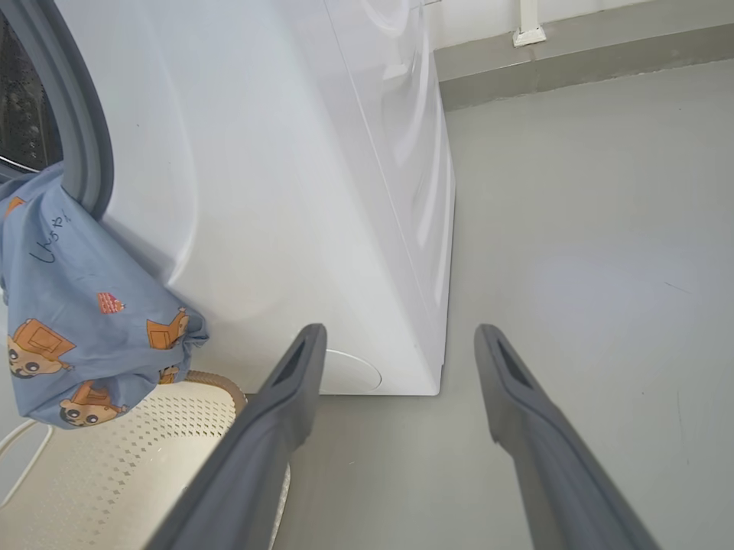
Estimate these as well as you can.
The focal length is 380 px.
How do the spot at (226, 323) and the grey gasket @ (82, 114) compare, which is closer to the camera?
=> The grey gasket @ (82, 114)
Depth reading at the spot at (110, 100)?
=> 22.2 cm
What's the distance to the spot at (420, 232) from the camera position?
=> 37.2 cm
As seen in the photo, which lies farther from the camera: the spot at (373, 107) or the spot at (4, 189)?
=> The spot at (4, 189)
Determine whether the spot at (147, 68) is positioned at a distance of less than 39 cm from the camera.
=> Yes
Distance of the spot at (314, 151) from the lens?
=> 20.4 cm
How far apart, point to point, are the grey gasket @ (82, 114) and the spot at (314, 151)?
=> 15.1 cm
